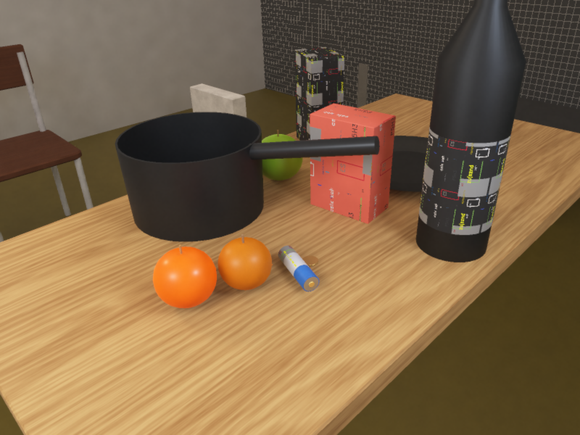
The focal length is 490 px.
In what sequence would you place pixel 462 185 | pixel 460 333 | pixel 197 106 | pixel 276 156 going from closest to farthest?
pixel 462 185 → pixel 276 156 → pixel 460 333 → pixel 197 106

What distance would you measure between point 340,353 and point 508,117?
0.300 metres

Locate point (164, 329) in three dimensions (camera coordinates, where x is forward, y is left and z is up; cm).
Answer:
(50.6, 13.0, -11.7)

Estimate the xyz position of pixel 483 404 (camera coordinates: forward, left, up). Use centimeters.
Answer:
(145.7, -58.1, -56.0)

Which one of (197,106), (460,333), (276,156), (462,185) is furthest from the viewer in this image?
(197,106)

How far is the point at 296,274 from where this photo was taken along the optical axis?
1.827 ft

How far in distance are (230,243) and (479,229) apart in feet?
0.960

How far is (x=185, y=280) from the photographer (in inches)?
19.62

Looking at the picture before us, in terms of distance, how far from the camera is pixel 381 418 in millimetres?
1423

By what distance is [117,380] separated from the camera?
1.473ft

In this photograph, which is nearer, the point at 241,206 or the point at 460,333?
the point at 241,206

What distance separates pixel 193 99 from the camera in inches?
103.77

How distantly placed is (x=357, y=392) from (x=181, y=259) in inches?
8.65

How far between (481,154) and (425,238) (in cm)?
13.0

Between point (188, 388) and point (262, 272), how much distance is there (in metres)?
0.148

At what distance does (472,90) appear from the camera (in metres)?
0.492

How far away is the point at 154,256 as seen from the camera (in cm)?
62.4

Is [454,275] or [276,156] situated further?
[276,156]

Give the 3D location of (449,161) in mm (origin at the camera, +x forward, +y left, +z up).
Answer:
(538, -176, 62)

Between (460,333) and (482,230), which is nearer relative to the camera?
(482,230)

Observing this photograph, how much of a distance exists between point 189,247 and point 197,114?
0.304 metres

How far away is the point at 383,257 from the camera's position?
1.995 feet

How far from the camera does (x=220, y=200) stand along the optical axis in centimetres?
63.1
